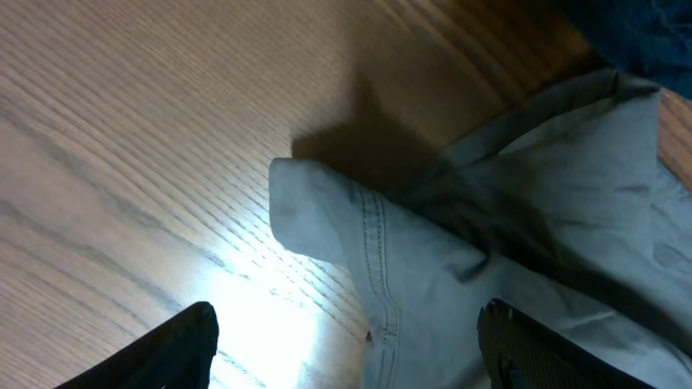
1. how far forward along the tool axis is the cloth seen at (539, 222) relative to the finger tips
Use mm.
About 128 mm.
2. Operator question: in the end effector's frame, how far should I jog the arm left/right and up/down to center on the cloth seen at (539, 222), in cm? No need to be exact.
Shift 13 cm right and 4 cm down.
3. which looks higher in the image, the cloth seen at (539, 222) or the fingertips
In the image, the cloth seen at (539, 222) appears higher than the fingertips.
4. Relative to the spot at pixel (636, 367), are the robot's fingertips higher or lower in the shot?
In the shot, the robot's fingertips appear higher than the spot at pixel (636, 367).
